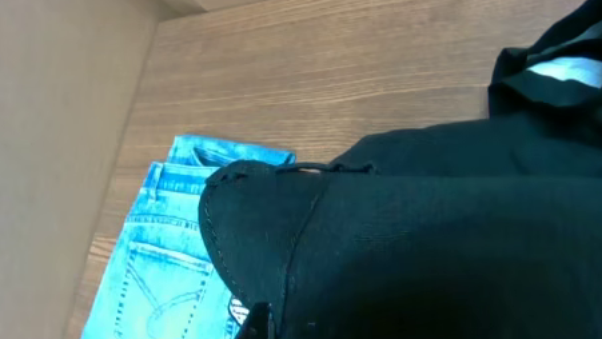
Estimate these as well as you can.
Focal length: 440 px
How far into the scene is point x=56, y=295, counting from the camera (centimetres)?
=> About 61.1 centimetres from the camera.
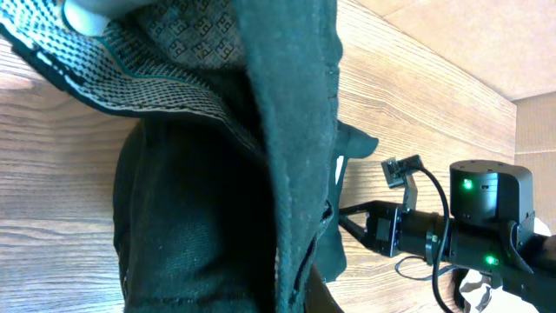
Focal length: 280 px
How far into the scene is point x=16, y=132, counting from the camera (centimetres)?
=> About 24.1 centimetres from the camera.
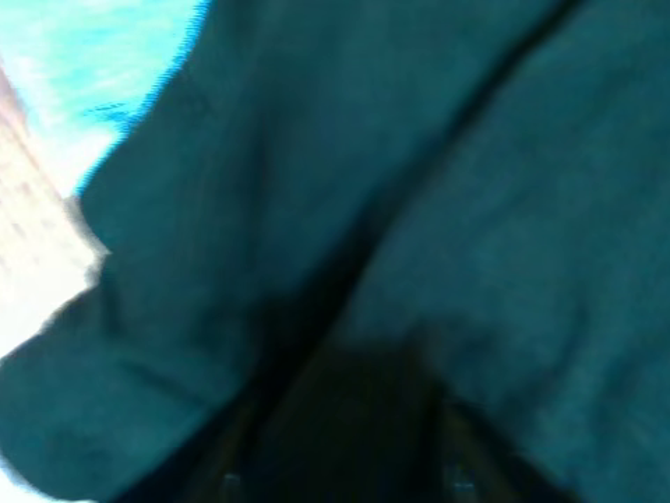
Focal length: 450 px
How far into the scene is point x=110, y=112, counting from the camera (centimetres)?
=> About 11.6 centimetres from the camera.
